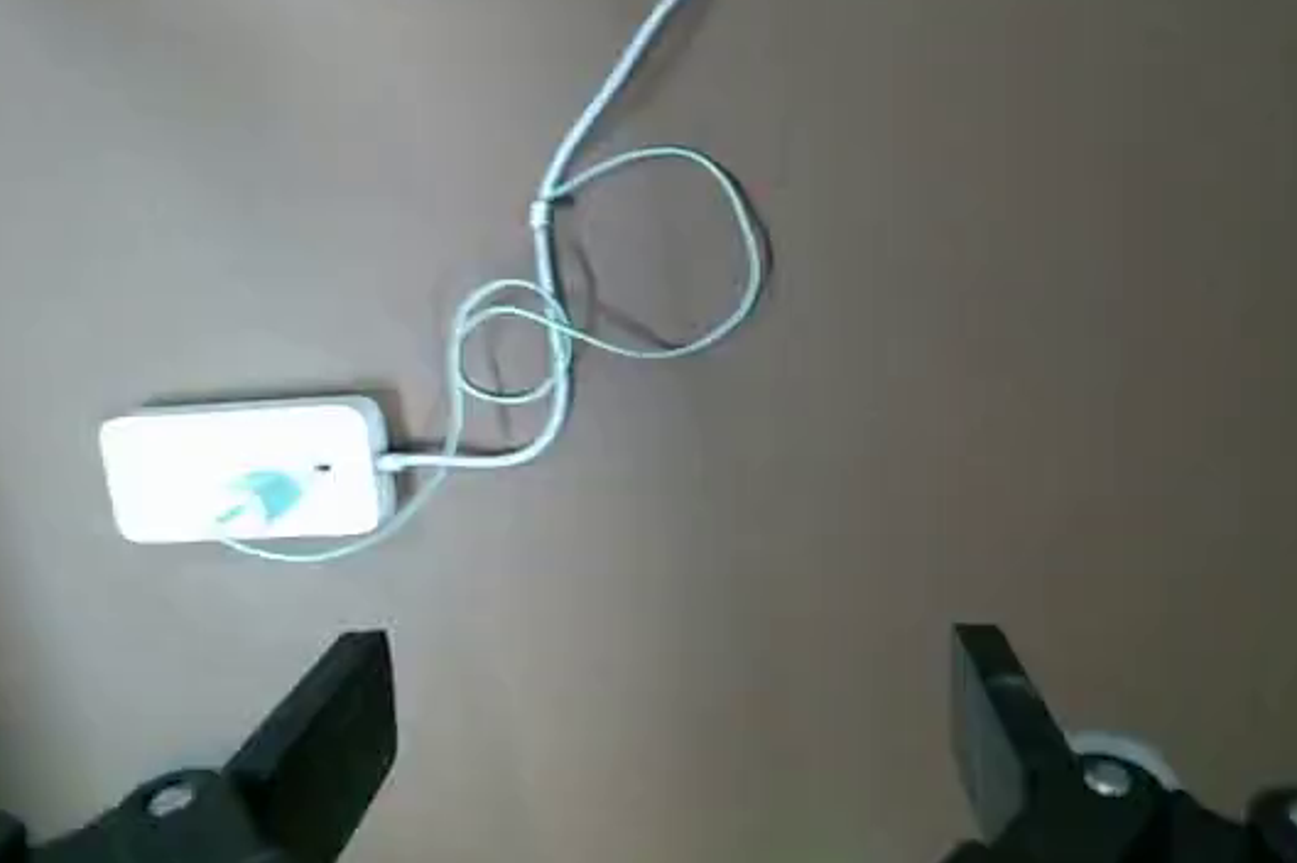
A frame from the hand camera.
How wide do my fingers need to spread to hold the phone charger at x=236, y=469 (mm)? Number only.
93
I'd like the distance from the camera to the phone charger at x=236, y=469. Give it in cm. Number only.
62.2
